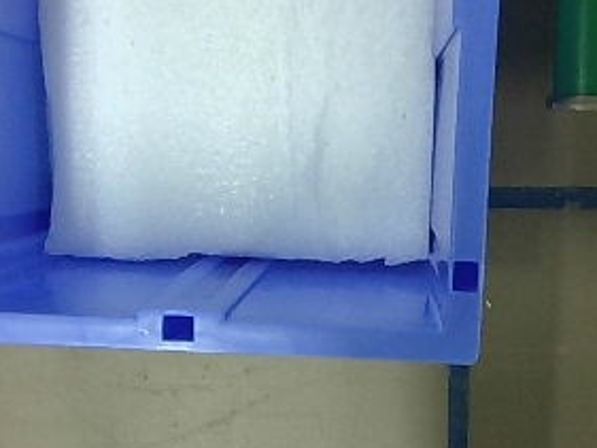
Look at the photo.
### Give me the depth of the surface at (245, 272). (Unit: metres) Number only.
0.420

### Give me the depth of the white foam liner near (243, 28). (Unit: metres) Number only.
0.425

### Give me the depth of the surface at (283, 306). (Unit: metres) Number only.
0.358

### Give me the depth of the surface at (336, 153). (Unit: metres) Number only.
0.427

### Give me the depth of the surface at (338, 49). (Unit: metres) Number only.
0.422

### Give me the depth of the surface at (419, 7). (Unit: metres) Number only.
0.418

